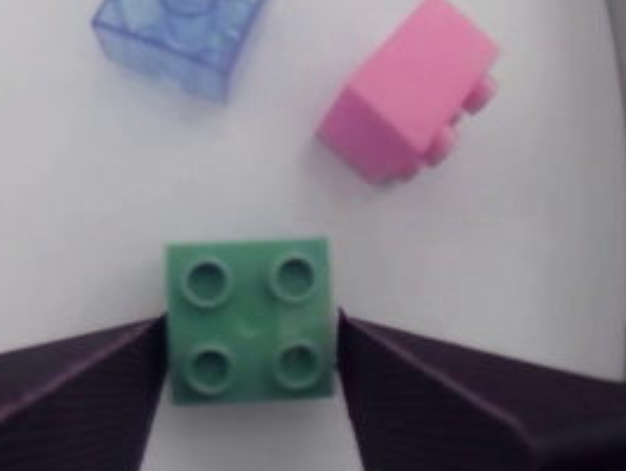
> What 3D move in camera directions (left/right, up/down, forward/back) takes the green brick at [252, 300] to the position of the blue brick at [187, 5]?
Left: 1.4 cm, up: 6.0 cm, forward: 0.5 cm
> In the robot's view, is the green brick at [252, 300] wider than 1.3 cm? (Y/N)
Y
